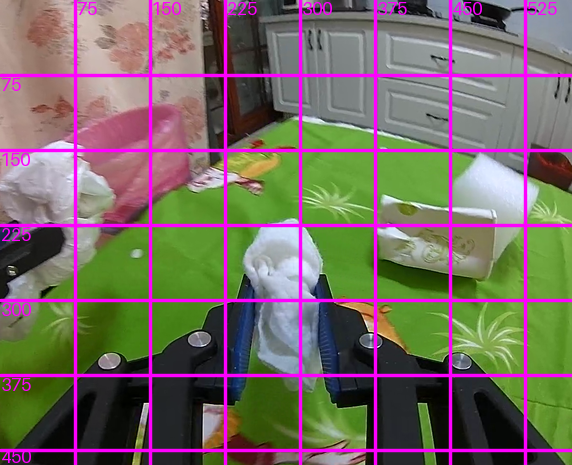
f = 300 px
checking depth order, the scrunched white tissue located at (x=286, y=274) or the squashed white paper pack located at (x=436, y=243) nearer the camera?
scrunched white tissue
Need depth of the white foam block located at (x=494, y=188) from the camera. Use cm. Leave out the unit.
18.5
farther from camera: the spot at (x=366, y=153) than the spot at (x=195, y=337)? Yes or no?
Yes
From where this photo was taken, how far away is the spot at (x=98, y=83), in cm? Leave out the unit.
40.5
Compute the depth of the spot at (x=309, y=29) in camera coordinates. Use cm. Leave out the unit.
144.4
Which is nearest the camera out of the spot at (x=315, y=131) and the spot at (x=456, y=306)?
spot at (x=456, y=306)
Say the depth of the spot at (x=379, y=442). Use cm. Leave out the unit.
4.3
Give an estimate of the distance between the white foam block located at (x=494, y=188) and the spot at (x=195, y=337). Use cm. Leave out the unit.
22.4
